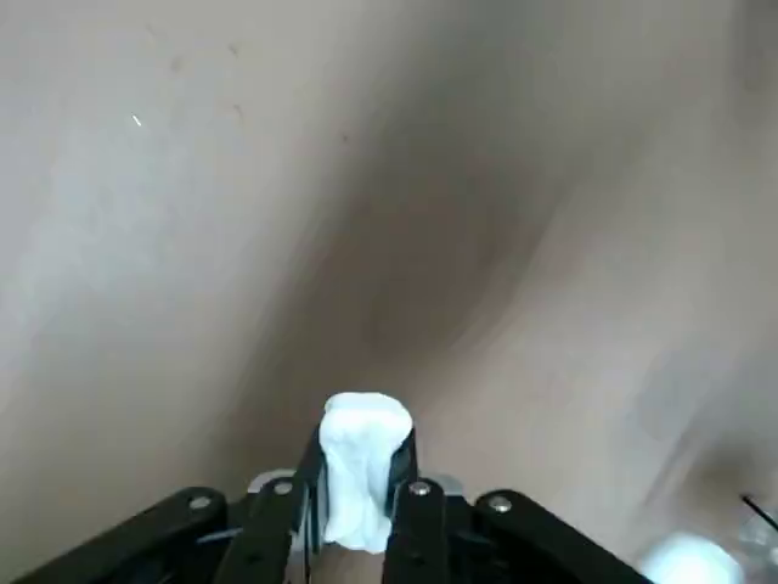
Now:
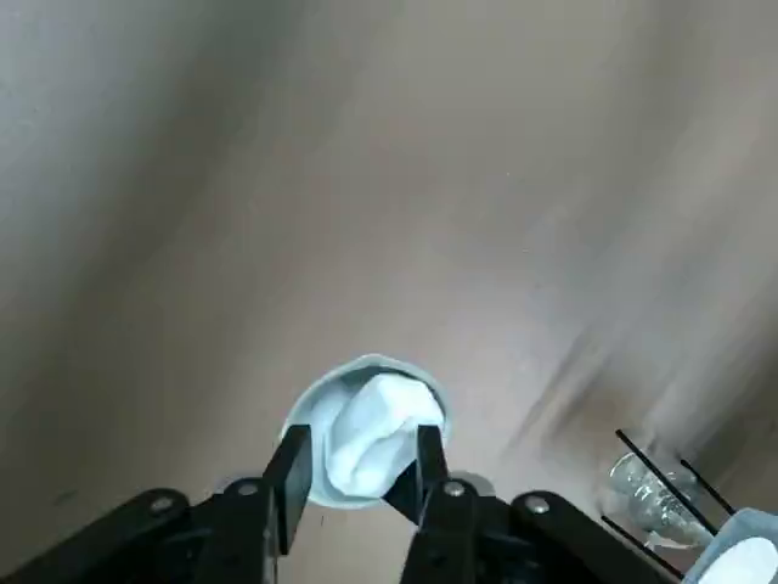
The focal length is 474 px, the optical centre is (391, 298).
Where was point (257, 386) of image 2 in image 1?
hidden
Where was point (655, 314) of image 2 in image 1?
[766, 388]
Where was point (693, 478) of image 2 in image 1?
out of view
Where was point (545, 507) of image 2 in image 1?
on the gripper
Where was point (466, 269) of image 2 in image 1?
[588, 369]
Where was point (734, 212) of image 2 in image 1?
out of view
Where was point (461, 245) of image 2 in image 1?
[583, 350]
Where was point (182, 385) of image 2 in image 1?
hidden
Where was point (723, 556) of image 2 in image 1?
out of view
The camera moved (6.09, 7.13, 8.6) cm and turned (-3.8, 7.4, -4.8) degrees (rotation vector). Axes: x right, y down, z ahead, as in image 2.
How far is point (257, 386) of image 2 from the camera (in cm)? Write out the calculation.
Same point in image 1: hidden, so can't triangulate
Depth ≈ 35.9 cm
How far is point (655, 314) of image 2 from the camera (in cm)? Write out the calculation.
Same point in image 1: (766, 388)
Lens distortion: small
Without the rotation = (766, 388) rotated by (3.8, -7.4, 4.8) degrees = (665, 375)
Shift in y = 375 - 314 = 61 px
Pixels from centre = 375 - 298 = 77 px
Depth = (focal length × move down - pixels from centre × move ahead) / shift = (474 × 7.13 - 77 × 8.6) / 61 = (3379.62 - 662.2) / 61 = 2717.42 / 61 = 44.5 cm
